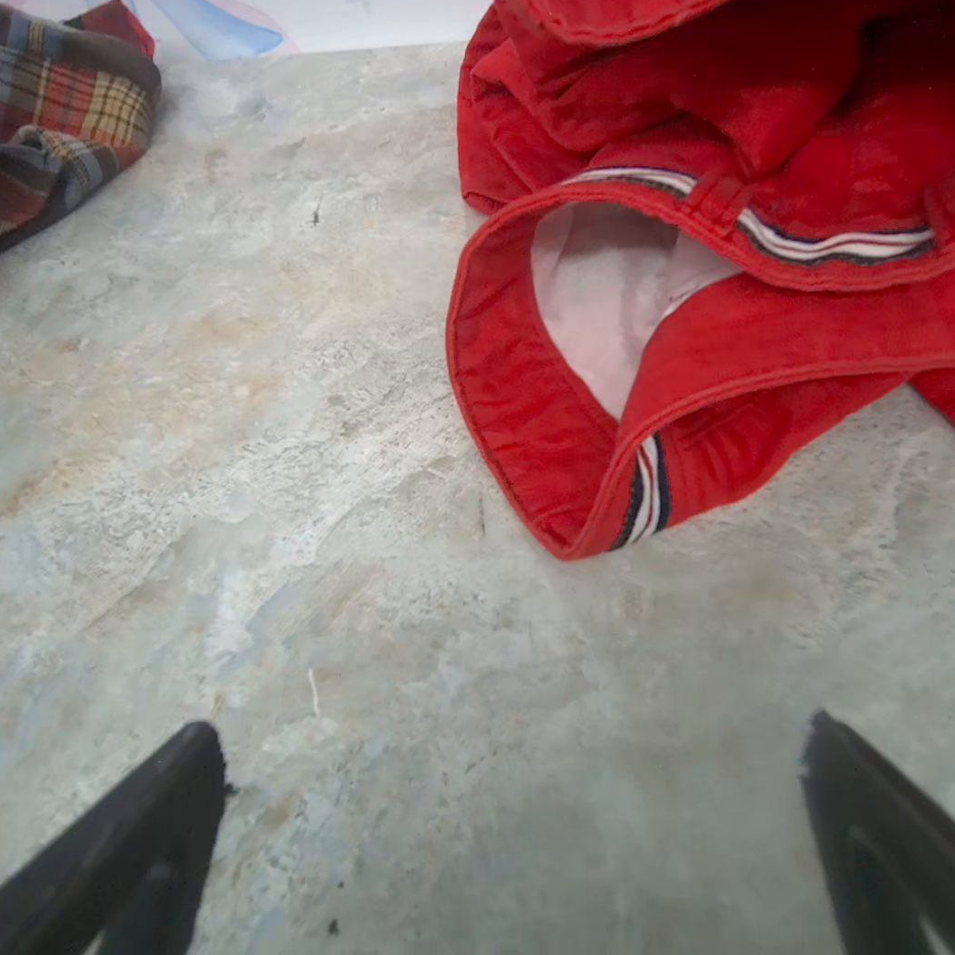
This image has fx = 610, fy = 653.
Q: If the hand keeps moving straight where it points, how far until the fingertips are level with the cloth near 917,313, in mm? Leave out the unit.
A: 69
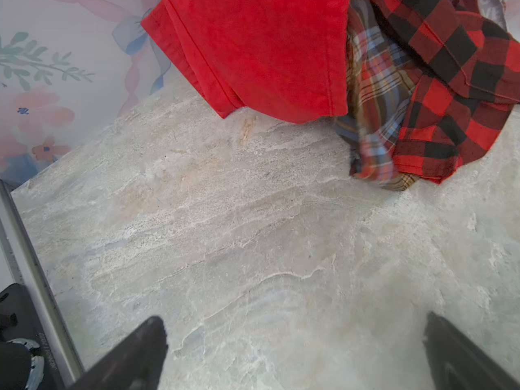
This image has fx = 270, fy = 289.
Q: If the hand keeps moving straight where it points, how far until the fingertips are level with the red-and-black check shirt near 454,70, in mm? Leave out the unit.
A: 300
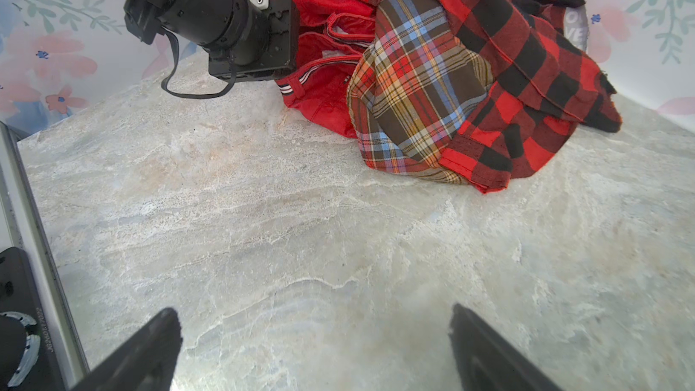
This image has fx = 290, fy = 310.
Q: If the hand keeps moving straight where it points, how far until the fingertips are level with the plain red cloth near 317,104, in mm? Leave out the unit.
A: 314
